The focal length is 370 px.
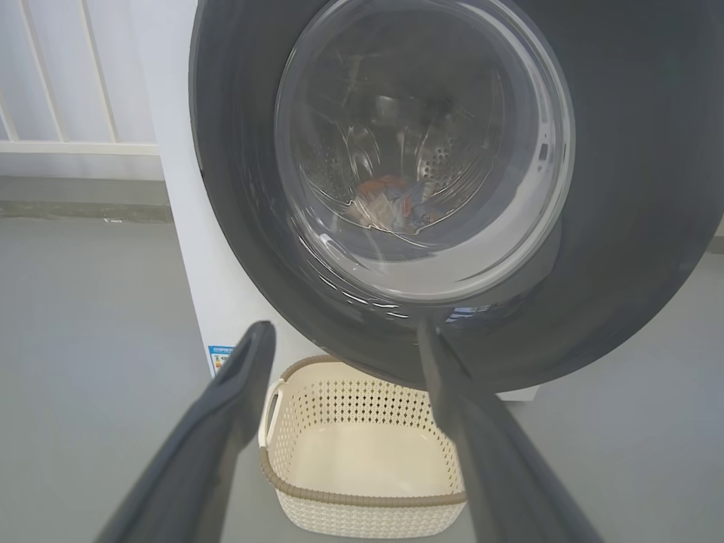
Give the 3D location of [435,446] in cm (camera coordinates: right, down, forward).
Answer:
(11.8, 28.1, 60.1)

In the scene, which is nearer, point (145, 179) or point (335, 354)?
point (335, 354)

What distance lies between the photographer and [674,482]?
559mm

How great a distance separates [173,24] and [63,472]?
2.024 feet

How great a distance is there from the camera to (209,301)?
536mm

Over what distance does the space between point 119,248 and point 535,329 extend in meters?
1.11

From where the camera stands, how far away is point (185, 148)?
42.3 centimetres

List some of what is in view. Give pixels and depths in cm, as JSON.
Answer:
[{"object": "cream basket", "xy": [365, 505], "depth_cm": 38.8}]

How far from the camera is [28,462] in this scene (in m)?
0.53

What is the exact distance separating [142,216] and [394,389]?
3.251 feet

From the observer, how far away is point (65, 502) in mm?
486

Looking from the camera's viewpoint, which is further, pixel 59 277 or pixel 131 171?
pixel 131 171

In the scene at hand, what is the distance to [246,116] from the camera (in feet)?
1.28

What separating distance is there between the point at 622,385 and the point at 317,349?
1.990 feet

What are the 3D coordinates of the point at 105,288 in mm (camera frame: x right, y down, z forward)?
(-625, 42, 885)

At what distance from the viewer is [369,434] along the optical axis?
61.4 centimetres

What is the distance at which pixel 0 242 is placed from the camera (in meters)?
1.03

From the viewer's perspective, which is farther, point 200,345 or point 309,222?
point 200,345
